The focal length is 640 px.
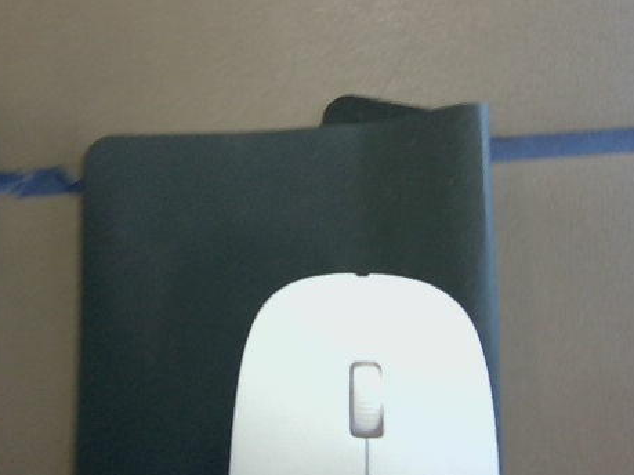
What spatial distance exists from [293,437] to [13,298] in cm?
12.4

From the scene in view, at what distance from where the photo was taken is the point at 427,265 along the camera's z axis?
0.225 m

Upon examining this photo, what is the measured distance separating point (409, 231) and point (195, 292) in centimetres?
7.7

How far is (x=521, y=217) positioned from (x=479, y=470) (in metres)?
0.123

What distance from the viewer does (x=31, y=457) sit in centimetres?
20.2

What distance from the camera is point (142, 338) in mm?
211

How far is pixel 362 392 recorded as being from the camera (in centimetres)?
14.0

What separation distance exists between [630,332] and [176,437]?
0.529 feet

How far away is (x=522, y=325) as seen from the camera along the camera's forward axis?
227mm

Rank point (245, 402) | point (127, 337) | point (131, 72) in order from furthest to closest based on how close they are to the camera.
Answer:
point (131, 72) → point (127, 337) → point (245, 402)

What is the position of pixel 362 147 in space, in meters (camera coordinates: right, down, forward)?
(0.017, -0.033, 0.233)

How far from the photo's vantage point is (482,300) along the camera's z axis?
225 mm

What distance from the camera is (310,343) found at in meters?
0.144

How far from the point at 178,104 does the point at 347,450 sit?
14.8cm

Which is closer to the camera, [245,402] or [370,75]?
[245,402]

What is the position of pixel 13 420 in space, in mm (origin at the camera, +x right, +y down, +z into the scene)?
(-96, 58, 204)

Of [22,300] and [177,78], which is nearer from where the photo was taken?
[22,300]

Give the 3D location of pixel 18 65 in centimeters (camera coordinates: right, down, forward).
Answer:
(-10.9, -6.3, 23.2)

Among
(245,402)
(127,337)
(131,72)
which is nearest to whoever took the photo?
(245,402)

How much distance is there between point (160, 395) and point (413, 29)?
166mm

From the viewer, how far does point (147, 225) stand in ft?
0.720

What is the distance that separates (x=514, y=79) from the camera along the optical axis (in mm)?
251
